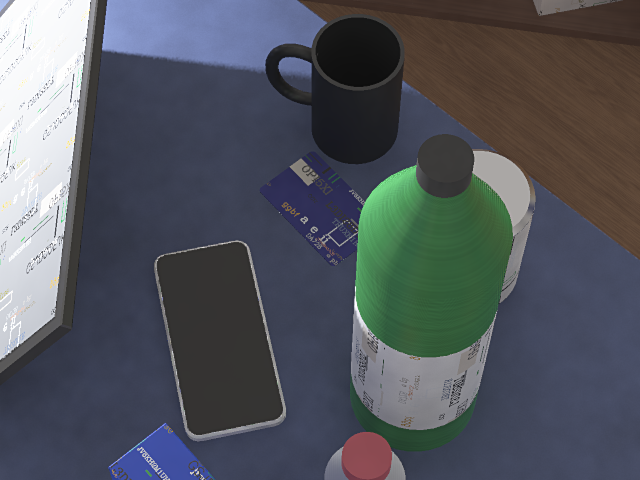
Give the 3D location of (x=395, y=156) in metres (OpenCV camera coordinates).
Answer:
(0.057, -0.063, 1.202)

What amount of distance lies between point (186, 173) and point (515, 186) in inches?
10.48

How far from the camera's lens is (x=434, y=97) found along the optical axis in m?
2.15

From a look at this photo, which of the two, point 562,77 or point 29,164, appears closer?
point 29,164

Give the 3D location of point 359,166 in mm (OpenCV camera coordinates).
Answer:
(30, -55, 1198)

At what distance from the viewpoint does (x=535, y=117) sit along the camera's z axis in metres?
2.13

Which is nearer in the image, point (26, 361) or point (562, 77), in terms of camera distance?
point (26, 361)

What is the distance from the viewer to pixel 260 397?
43.22 inches

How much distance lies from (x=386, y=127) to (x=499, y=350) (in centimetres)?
18.4

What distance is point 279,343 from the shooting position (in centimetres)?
112.7

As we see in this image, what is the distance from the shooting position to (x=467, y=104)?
2.14 metres

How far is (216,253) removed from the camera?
3.779 ft

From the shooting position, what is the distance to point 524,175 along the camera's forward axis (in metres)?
1.07

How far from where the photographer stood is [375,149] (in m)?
1.19

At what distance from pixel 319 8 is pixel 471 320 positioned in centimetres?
135.2

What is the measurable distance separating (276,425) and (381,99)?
0.793 ft

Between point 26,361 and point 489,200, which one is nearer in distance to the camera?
point 489,200
